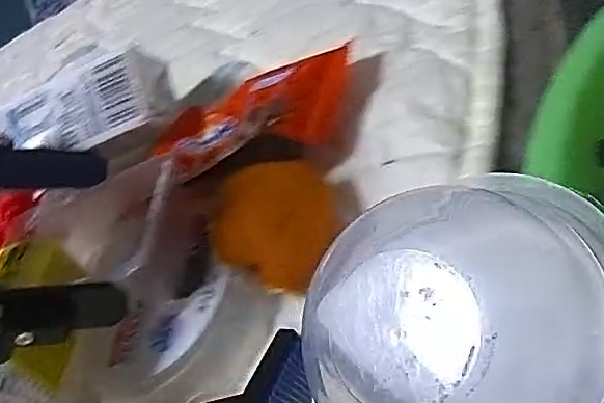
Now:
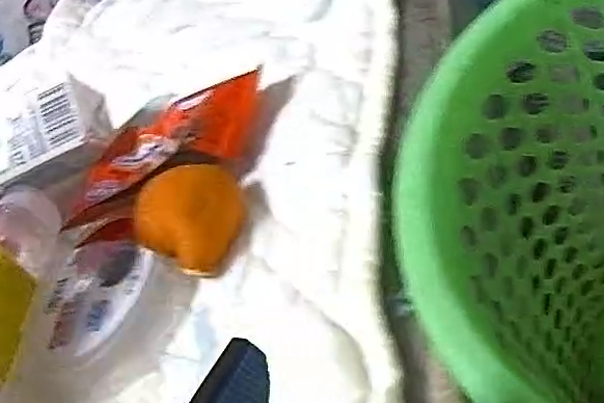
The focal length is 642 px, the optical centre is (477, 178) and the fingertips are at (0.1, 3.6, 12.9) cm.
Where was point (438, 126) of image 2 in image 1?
[566, 126]
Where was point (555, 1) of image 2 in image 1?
out of view
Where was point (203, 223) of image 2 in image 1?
[291, 236]
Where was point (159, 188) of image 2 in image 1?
[237, 191]
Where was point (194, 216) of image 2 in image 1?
[280, 228]
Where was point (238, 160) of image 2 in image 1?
[325, 151]
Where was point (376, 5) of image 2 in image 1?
out of view
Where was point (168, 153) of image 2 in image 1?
[243, 138]
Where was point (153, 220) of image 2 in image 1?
[231, 229]
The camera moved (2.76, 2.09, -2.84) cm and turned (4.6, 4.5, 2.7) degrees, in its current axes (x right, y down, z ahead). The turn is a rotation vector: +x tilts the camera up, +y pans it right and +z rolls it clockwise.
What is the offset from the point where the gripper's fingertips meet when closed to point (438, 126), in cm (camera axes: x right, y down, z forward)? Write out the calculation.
In image 1: (566, 126)
Lens distortion: small
With the camera's turn undone = (566, 126) rotated by (-4.6, -4.5, -2.7) degrees = (514, 175)
Shift in x = 514 - 438 = 76 px
Pixels from centre = 514 - 477 = 37 px
Depth = (focal length · move right - pixels from centre · move ahead) / shift = (642 · 2.76 - 37 · (-2.84)) / 76 = (1771.92 - (-105.08)) / 76 = 1877 / 76 = 24.7 cm
Right of the camera = (x - centre x) · depth / focal length = (438 - 477) · 24.7 / 642 = -1.5 cm
Down from the camera = (y - centre y) · depth / focal length = (126 - 178) · 24.7 / 642 = -2.0 cm
From the fingertips = (right, down, depth) - fingertips = (-1.5, -2.0, 24.7) - (0.1, 3.6, 12.9) = (-1.6, -5.6, 11.8) cm
Between the fingers? no
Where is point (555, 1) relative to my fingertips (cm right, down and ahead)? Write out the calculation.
In image 1: out of view, so can't triangulate
Depth ≈ 28.5 cm
Right of the camera ≈ 3.6 cm
Down from the camera ≈ -8.1 cm
From the fingertips = (right, down, depth) - fingertips = (3.6, -8.1, 28.5) - (0.1, 3.6, 12.9) = (3.5, -11.7, 15.6) cm
Between the fingers? no
